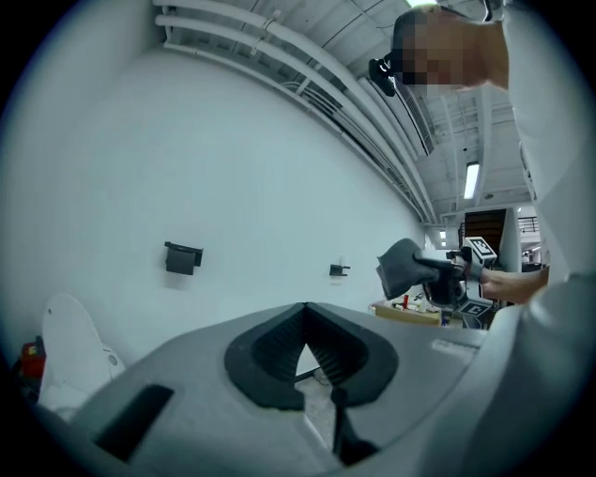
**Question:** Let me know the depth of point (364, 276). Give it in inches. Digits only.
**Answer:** 58.7

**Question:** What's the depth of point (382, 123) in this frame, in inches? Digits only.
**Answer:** 41.3

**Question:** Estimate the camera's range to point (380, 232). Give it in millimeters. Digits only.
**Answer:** 1737

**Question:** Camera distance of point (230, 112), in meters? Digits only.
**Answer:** 0.738

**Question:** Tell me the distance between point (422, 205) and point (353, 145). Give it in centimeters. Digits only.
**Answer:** 237.4

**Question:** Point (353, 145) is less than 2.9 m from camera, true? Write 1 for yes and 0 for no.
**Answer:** 1

